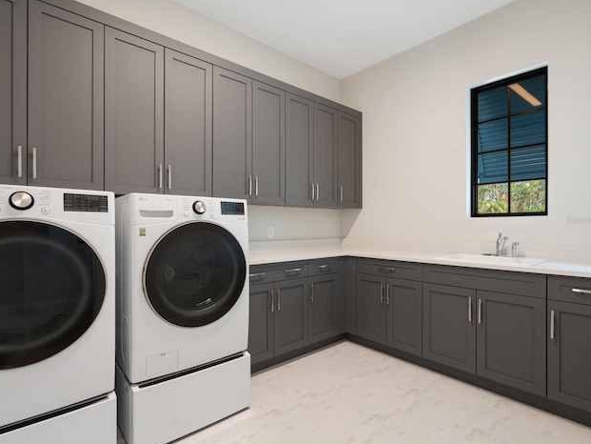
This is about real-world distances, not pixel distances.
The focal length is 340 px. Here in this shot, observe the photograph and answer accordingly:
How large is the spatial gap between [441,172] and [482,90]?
0.78m

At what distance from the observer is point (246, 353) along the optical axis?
2.13 meters

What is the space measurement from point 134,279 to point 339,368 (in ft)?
5.74

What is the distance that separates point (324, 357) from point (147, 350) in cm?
162

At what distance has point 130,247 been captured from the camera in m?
1.72

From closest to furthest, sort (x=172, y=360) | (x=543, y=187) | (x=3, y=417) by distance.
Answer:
(x=3, y=417) → (x=172, y=360) → (x=543, y=187)

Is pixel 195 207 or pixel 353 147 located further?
pixel 353 147

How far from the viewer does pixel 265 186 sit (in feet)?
9.43

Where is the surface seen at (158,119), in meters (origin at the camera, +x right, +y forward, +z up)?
(-0.91, 2.24, 0.68)

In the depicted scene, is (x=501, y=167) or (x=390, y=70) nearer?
(x=501, y=167)

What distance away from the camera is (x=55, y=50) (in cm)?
186

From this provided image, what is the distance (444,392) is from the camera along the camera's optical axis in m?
2.31

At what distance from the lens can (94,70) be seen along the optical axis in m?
1.99

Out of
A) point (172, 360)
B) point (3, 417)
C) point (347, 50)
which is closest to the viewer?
point (3, 417)

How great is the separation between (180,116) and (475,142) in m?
2.50

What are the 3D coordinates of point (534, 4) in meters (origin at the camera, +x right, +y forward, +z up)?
(1.82, 2.55, 1.65)

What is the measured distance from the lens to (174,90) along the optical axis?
2.32 meters

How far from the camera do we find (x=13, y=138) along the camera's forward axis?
5.70ft

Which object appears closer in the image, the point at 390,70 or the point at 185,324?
the point at 185,324

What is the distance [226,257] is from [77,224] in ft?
2.56

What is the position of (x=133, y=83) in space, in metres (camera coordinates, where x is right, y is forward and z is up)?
(-1.02, 2.14, 0.88)

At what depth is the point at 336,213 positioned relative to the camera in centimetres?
409

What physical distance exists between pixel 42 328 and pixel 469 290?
2.47 m
